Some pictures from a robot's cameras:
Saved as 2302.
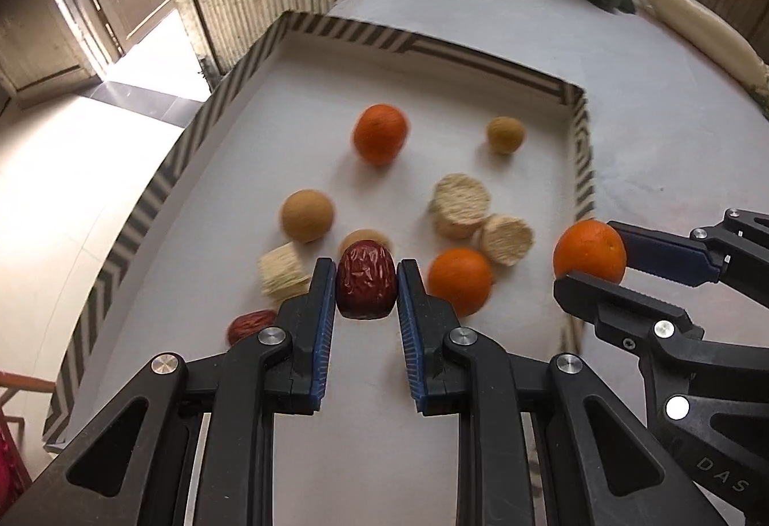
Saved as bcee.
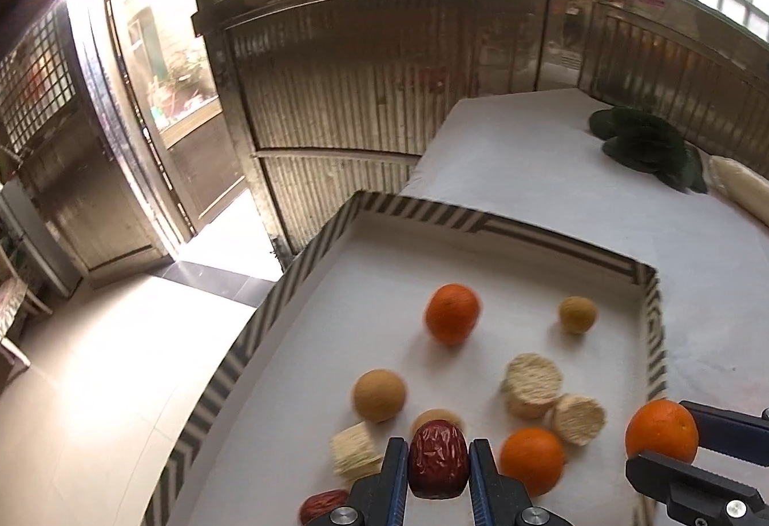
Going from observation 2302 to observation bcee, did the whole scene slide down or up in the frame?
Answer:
Down
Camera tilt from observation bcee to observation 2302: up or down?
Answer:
Down
